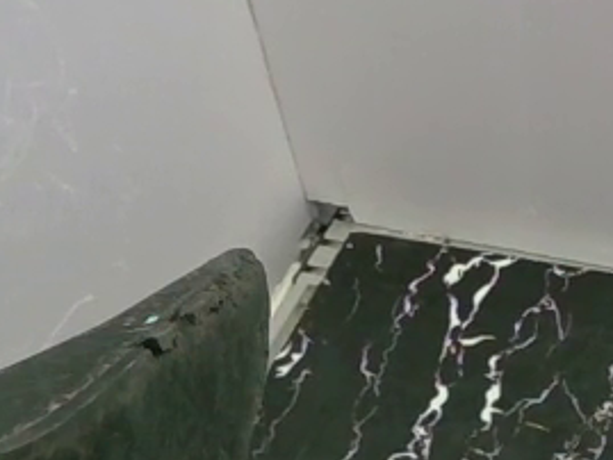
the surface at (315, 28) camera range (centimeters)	66.7
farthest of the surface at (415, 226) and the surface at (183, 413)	surface at (415, 226)
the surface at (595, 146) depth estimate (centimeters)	62.4
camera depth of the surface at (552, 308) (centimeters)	65.6
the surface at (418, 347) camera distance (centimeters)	65.9
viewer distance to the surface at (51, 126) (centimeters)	54.2
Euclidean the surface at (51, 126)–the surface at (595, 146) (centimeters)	32.6
